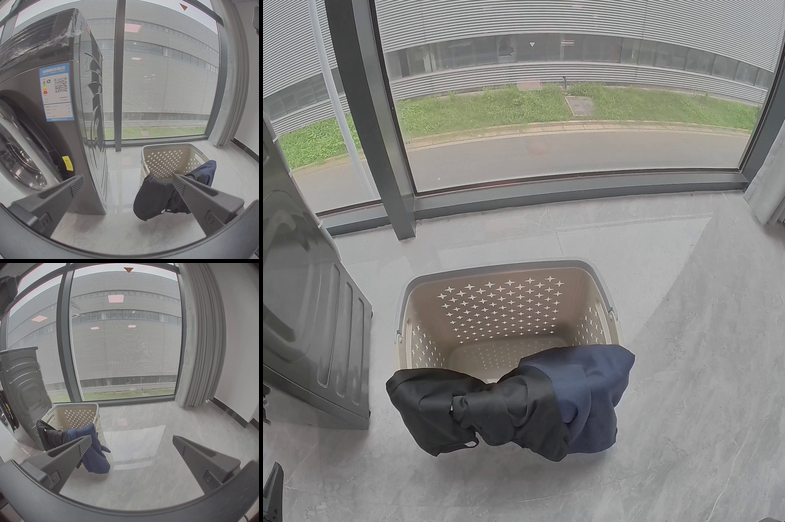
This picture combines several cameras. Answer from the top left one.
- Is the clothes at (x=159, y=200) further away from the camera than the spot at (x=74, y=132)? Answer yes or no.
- yes
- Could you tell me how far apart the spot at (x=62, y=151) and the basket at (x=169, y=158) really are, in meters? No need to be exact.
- That's roughly 0.62 m.
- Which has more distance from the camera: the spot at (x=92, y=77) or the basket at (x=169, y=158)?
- The basket at (x=169, y=158) is the farther one.
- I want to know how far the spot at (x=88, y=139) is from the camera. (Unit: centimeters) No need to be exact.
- I'd say 23 cm.
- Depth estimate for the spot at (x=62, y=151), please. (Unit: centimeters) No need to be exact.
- 20 cm from the camera.
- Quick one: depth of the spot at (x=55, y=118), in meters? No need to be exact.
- 0.16 m from the camera.
